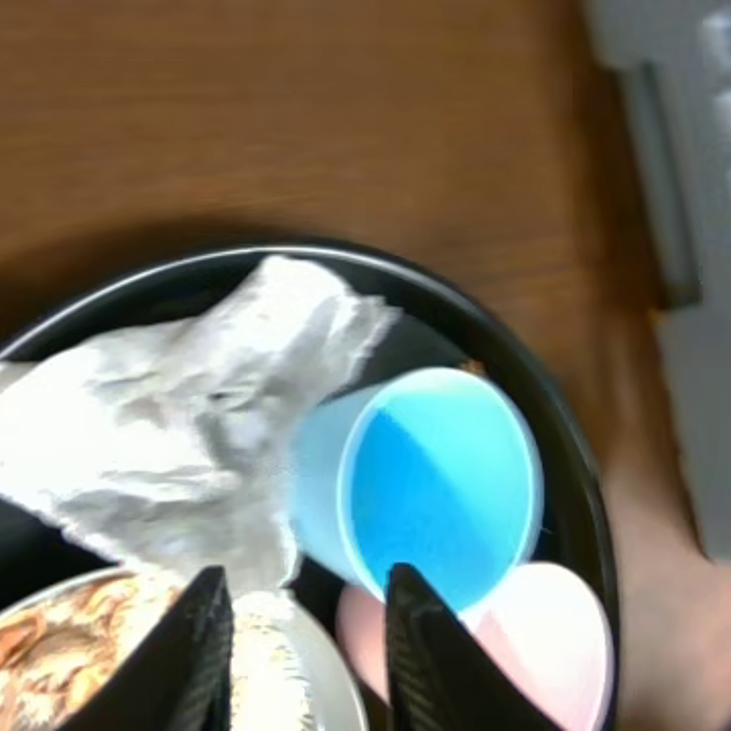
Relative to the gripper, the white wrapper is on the left.
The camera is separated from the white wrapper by 22.8 cm.
